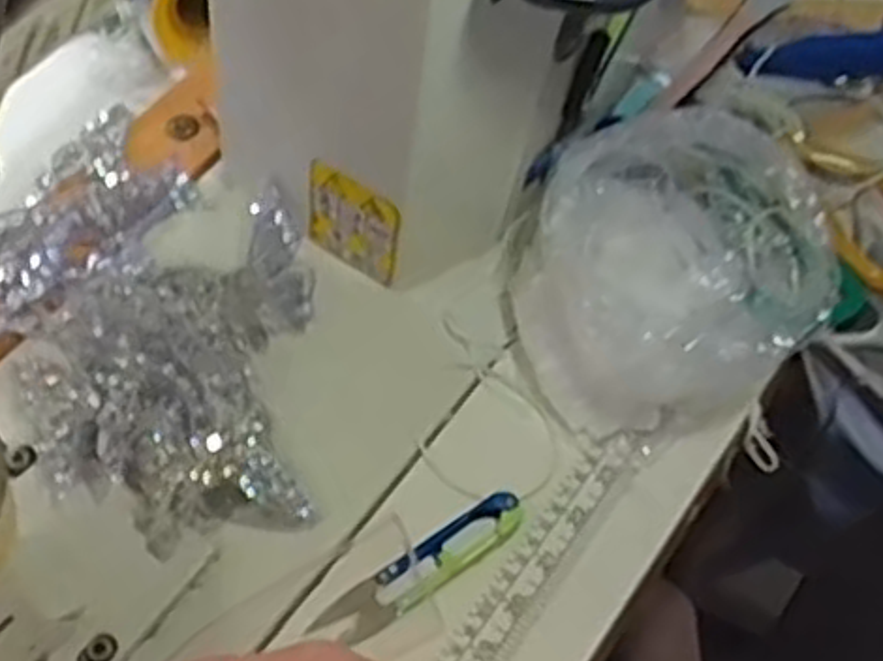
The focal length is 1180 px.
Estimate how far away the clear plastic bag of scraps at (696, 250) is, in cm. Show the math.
Edge pixels: (511, 279), (839, 279)
True span: about 14.7 cm
Span in pixels = 839 - 511 = 328 px
Depth = focal length * true span / span in pixels = 1180 * 14.7 / 328 = 52.9 cm
